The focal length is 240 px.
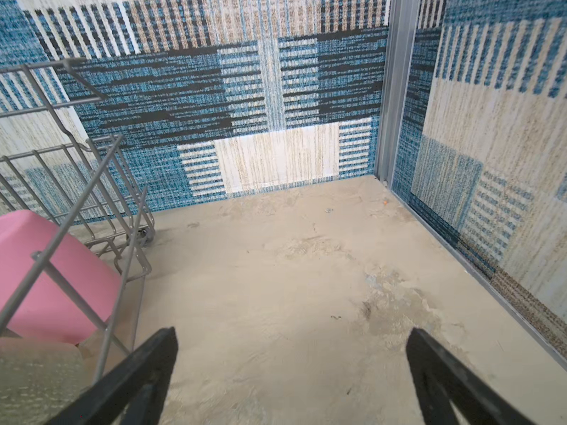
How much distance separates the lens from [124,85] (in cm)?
40.7

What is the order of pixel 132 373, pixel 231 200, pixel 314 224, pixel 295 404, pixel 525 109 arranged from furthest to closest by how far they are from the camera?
pixel 231 200 → pixel 314 224 → pixel 525 109 → pixel 295 404 → pixel 132 373

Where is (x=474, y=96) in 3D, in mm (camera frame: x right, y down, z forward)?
(250, -142, 302)

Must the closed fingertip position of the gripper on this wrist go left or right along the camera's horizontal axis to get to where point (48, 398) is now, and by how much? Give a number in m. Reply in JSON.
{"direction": "left", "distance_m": 0.152}

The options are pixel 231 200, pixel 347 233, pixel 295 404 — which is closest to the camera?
pixel 295 404

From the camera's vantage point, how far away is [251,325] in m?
0.269

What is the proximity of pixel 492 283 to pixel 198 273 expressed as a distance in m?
0.409

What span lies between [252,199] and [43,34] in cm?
38.5

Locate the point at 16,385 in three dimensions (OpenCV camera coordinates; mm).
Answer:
(-158, 96, 148)

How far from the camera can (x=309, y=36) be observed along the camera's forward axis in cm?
40.5

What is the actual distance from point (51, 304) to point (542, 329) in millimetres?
493

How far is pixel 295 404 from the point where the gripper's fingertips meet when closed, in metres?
0.154

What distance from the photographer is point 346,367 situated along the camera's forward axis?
22.5 centimetres

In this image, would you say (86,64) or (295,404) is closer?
(295,404)

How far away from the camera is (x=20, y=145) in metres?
0.429

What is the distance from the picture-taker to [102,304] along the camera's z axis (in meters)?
0.231

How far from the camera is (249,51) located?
0.406m

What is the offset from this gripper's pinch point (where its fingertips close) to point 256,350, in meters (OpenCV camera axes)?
(-0.029, 0.083, 0.152)

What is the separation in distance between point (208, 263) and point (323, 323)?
18.3cm

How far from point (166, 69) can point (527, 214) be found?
54.2cm

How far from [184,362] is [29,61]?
0.475 m

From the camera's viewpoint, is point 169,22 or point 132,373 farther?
point 169,22

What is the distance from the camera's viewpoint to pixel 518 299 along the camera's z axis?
289 millimetres

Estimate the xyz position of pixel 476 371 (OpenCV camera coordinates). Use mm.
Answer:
(173, 133, 209)

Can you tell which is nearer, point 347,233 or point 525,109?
point 525,109

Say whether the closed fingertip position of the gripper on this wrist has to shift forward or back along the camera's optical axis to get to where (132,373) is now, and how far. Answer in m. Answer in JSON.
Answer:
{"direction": "back", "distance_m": 0.022}

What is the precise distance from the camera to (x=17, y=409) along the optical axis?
0.475 feet
